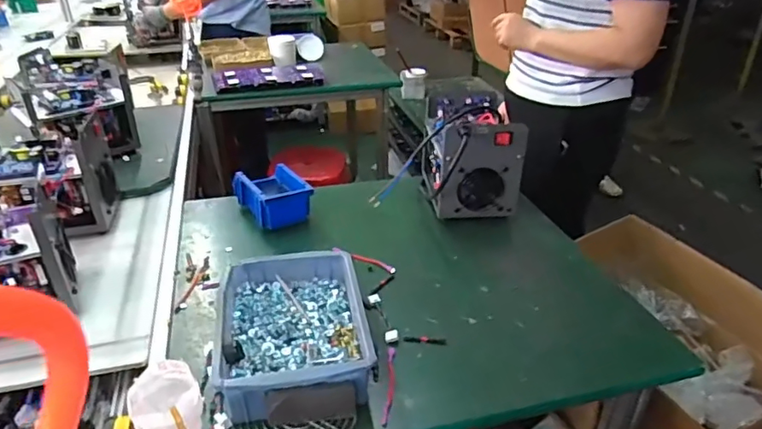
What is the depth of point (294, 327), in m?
0.664
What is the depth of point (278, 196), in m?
0.991
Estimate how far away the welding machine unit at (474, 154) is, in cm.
105.6
